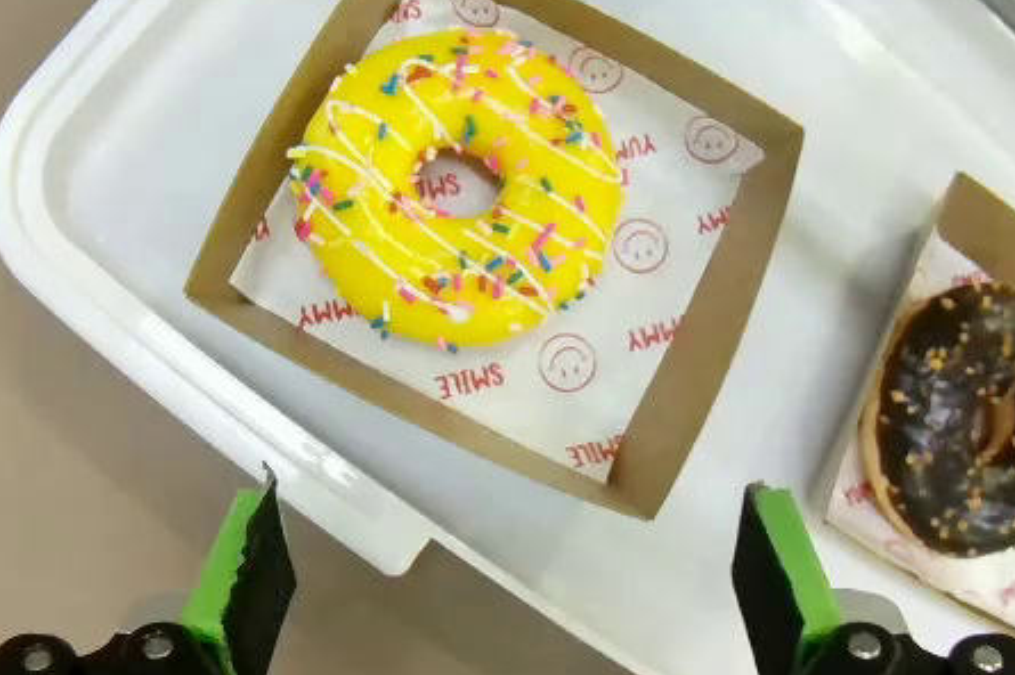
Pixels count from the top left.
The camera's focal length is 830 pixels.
If the dark chocolate donut at x=972, y=418 started tipping sideways toward the yellow donut at x=434, y=277, which side of the dark chocolate donut at x=972, y=418, left or right as the camera sees it, would need a brace? Answer: Left
As the camera sees it, on which side, left or right, is the yellow donut at x=434, y=277 free to be touched without a sideways swipe also catching the dark chocolate donut at x=972, y=418? Answer: Left
